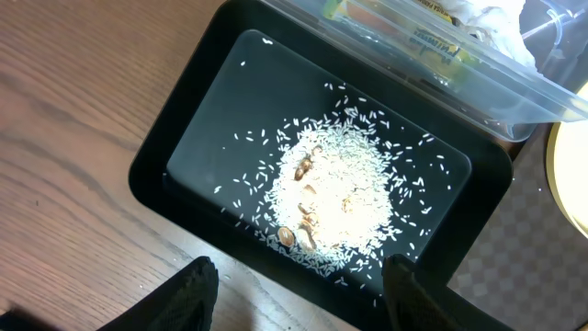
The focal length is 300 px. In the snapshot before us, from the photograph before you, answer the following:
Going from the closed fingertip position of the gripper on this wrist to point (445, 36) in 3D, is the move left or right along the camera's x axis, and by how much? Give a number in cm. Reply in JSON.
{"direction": "right", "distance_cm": 8.7}

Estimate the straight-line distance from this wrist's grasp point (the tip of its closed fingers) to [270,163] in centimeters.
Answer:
18.4

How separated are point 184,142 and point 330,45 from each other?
156 millimetres

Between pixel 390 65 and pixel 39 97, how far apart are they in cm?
32.4

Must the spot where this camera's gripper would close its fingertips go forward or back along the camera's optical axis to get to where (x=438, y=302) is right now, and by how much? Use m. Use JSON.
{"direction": "back", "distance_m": 0.032}

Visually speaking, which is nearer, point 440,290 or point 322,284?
point 440,290

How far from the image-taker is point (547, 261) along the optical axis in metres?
0.28

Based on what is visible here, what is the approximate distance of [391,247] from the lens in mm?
279

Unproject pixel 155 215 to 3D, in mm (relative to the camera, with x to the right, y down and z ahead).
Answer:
(-133, 47, 282)

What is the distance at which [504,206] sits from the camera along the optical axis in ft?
0.91

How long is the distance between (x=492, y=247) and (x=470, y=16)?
0.21 m

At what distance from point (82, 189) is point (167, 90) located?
126 mm

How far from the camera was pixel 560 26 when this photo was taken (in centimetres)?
26.1

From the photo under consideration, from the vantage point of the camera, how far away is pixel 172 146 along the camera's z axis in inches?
10.63

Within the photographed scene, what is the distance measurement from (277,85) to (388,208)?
0.15m

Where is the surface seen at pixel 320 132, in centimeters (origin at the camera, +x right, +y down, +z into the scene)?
(2.2, -3.0, 27.2)

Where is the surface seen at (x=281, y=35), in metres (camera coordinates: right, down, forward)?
(-0.013, -0.115, 0.262)

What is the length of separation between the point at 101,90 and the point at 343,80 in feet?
0.74

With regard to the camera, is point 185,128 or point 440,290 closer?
point 440,290

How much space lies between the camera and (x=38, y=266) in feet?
0.94

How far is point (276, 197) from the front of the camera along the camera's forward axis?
0.904 ft

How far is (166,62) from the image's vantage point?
0.27m

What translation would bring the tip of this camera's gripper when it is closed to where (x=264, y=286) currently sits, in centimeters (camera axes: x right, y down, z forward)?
(-3.0, 8.1, 19.0)

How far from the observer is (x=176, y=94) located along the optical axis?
0.791 ft
